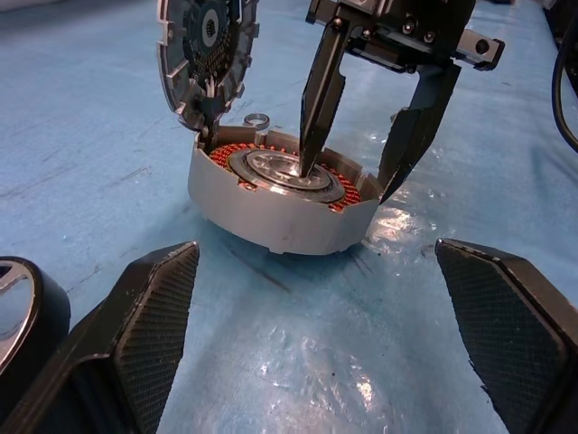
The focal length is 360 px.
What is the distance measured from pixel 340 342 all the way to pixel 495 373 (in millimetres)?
80

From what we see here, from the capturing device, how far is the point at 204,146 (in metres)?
0.18

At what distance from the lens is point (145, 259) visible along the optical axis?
0.08m

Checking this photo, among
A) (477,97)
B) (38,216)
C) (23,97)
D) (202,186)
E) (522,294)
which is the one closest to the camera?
(522,294)

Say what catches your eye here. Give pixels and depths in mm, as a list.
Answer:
- housing (280,212): 147 mm
- lid (206,49): 150 mm

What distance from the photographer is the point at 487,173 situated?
0.26 meters

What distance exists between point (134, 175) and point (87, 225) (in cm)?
4.7

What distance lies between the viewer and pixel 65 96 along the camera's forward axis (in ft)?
0.95

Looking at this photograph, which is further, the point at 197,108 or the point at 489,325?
the point at 197,108

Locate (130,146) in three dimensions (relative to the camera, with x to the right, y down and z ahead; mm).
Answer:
(-109, -50, 245)

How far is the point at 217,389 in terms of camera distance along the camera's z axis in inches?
5.22

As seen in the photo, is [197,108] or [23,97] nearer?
[197,108]

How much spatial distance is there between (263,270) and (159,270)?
0.10 metres

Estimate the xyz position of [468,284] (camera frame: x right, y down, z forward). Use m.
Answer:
(0.045, 0.016, 0.089)

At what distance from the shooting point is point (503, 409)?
0.240 ft

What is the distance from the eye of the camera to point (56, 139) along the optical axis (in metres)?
0.24

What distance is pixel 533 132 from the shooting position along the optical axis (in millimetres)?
300

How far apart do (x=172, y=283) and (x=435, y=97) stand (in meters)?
0.15
